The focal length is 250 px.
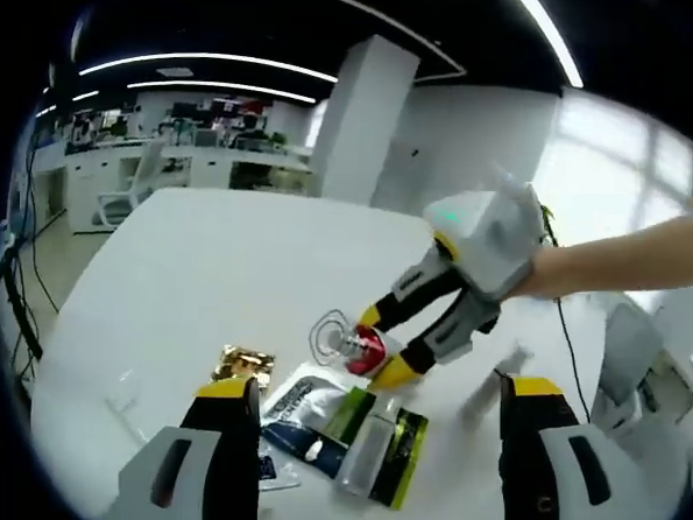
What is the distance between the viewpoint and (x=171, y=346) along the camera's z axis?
0.226 meters

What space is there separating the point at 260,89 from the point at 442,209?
247.01 inches

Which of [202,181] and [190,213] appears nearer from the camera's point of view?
[190,213]

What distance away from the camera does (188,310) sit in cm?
28.7

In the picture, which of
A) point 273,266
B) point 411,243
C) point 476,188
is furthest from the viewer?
point 476,188

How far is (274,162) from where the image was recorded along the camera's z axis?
2.235m

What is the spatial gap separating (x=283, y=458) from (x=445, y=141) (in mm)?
3281

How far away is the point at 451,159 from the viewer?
2.627 meters

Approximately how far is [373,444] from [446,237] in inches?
6.85

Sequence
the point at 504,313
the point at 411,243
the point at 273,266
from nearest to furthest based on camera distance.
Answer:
the point at 273,266
the point at 504,313
the point at 411,243

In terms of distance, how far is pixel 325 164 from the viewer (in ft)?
8.585

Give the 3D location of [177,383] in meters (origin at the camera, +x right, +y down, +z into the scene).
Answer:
(-0.182, 0.123, 0.190)

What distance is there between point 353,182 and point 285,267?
2551 mm

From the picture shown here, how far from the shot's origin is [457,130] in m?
2.525

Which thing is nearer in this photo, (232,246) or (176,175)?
(232,246)

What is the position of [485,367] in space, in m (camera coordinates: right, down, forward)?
(0.223, 0.175, 0.328)

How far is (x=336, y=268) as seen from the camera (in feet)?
1.686

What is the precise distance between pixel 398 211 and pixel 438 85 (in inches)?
79.36

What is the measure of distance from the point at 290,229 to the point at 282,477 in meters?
0.585

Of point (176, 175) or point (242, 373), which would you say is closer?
point (242, 373)

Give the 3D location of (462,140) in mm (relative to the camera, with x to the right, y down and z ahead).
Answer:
(1347, -1457, 2472)

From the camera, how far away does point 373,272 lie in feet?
1.794

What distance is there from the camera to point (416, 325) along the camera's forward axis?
0.399 metres
